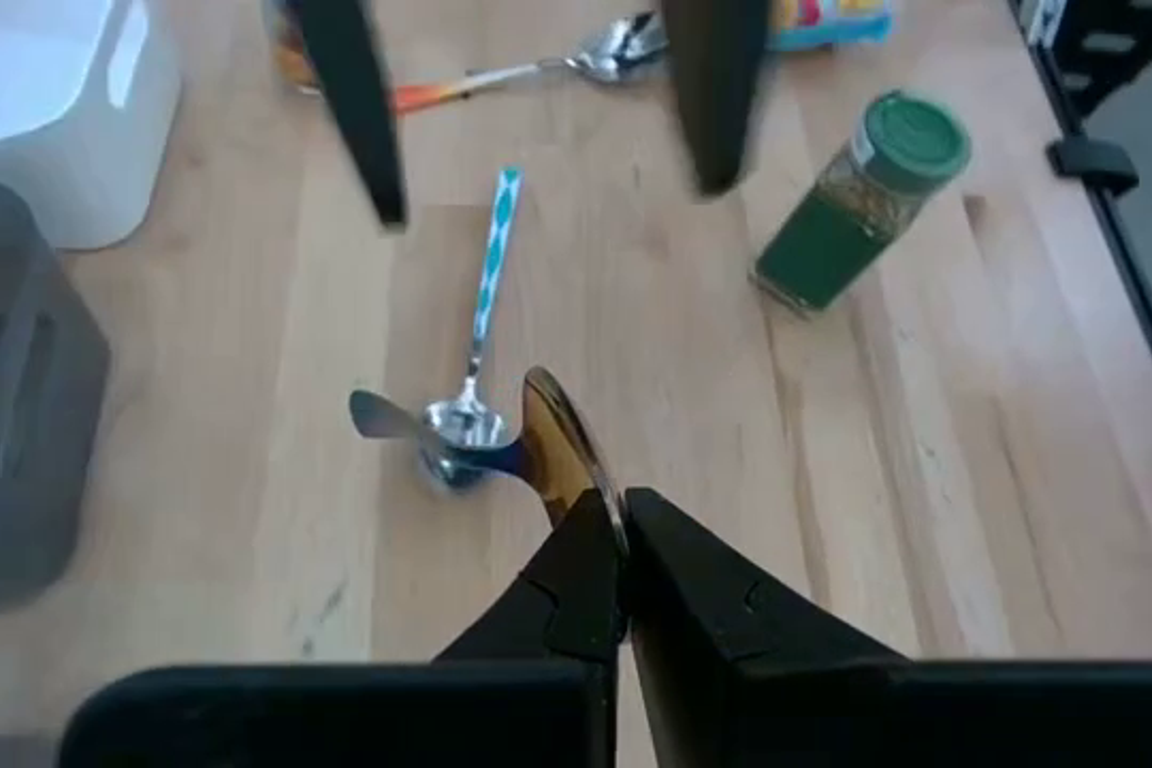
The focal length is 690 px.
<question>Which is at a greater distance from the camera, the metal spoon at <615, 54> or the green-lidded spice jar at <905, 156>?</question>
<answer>The metal spoon, by depth.</answer>
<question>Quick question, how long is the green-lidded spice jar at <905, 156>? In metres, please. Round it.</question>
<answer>around 0.11m</answer>
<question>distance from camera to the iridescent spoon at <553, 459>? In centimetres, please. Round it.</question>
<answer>12cm or so.</answer>
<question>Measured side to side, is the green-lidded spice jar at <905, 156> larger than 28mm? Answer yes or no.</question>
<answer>Yes</answer>
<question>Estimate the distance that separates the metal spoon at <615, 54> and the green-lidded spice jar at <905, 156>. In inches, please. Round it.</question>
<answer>I get 7in.</answer>
